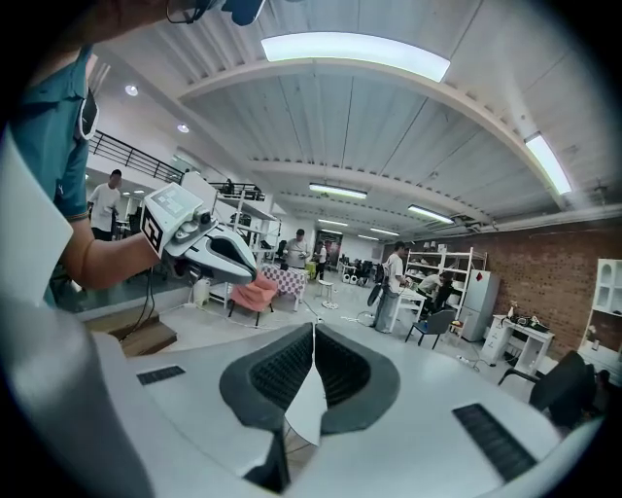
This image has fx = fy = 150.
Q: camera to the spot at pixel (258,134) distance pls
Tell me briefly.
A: Approximately 205 cm.
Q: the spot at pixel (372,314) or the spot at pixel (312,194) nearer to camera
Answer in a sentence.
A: It looks like the spot at pixel (372,314) is nearer.
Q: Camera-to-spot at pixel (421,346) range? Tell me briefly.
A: 201 cm from the camera.
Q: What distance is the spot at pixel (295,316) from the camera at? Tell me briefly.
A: 273 cm from the camera.
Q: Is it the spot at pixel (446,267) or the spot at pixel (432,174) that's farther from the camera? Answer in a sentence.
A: The spot at pixel (446,267) is more distant.
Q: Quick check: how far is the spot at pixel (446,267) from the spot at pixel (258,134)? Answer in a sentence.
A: It's about 588 cm.
